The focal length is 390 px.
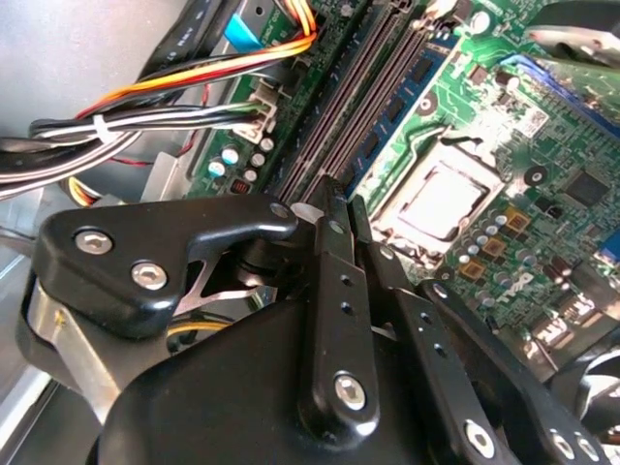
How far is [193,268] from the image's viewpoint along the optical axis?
9.9 centimetres

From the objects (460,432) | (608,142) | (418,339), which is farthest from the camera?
(608,142)

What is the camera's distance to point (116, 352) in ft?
0.224

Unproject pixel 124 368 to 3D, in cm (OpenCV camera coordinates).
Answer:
(-3.2, 2.4, 6.7)

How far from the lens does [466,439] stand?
65mm

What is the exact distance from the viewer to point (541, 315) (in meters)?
0.251

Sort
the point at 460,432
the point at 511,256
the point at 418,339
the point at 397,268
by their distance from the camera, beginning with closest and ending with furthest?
the point at 460,432 → the point at 418,339 → the point at 397,268 → the point at 511,256

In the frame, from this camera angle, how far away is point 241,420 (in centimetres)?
6.0

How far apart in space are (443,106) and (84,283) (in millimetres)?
167

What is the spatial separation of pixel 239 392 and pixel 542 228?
0.211 meters

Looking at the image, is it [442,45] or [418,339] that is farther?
[442,45]

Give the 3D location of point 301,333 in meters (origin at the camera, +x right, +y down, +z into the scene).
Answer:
(-0.002, 0.023, 0.084)

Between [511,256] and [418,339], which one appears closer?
[418,339]

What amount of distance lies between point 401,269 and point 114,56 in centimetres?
16.7

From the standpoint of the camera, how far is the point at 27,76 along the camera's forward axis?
18.6 cm

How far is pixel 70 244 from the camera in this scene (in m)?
0.071

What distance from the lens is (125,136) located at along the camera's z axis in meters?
0.136

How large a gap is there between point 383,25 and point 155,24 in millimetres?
105

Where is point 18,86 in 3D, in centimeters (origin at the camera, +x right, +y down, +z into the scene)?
(-14.4, -7.1, 18.8)

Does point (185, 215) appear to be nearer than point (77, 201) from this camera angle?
Yes

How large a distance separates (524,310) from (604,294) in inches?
1.79

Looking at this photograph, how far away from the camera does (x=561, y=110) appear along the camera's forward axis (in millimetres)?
184

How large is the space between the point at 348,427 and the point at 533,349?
25.1 cm
